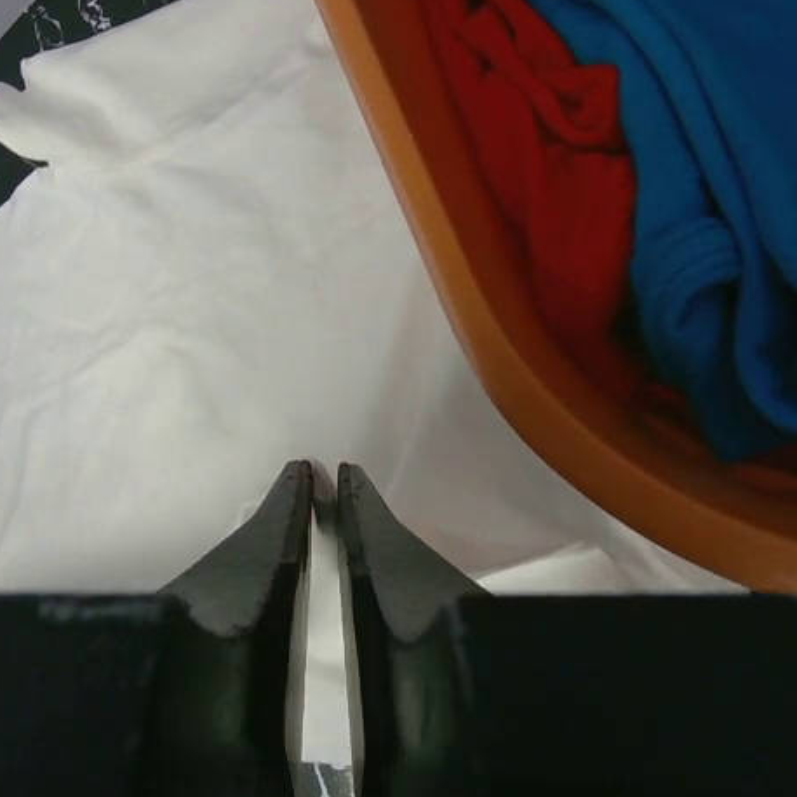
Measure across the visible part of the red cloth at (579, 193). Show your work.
True span: about 2.5 cm
Edges: (508, 221), (635, 171)
Span in the image = sqrt((635 - 508)^2 + (221 - 171)^2) = 136 px
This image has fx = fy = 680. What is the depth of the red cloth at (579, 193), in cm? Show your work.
Depth = focal length * true span / span in the image = 680 * 2.5 / 136 = 12.5 cm
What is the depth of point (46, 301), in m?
0.427
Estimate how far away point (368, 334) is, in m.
0.312
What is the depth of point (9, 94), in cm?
40.3
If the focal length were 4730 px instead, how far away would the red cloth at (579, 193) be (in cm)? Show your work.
Depth = focal length * true span / span in the image = 4730 * 2.5 / 136 = 86.9 cm
